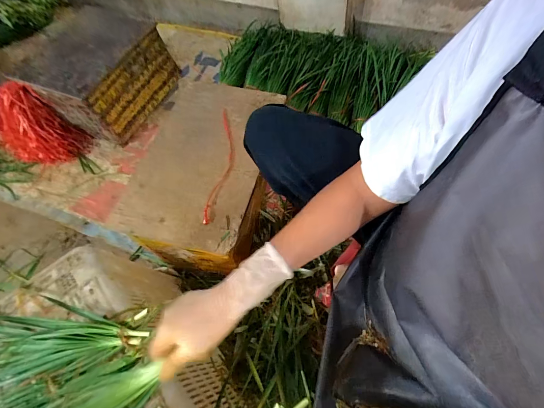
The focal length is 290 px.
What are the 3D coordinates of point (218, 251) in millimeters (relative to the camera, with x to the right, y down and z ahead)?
(-109, 99, 617)

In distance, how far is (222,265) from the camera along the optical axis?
2.599 ft

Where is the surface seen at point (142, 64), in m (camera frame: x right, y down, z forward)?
(-0.474, -0.514, 1.104)

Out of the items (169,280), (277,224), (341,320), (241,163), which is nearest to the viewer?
(341,320)

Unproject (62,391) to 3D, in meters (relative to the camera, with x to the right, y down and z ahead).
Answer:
(-0.321, 0.290, 0.479)

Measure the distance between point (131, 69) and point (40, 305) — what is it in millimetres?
842

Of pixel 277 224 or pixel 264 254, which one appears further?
pixel 277 224

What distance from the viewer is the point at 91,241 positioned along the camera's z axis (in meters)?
0.997

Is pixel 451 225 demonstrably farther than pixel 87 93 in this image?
No

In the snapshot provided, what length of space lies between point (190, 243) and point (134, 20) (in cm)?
96.7

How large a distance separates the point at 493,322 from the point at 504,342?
1.5 centimetres

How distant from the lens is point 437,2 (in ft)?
3.078

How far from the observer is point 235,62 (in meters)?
1.058

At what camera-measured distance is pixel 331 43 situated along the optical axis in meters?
1.096

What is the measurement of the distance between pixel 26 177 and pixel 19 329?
80.5 cm

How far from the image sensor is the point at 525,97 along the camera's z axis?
0.170m

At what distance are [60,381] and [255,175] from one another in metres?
0.485

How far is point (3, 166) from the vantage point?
3.741 ft

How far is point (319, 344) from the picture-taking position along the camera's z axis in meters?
0.626

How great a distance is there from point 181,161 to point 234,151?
0.427ft

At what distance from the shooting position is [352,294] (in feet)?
1.506

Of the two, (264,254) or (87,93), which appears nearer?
(264,254)

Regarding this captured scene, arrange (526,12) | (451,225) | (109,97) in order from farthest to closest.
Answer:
(109,97) → (451,225) → (526,12)
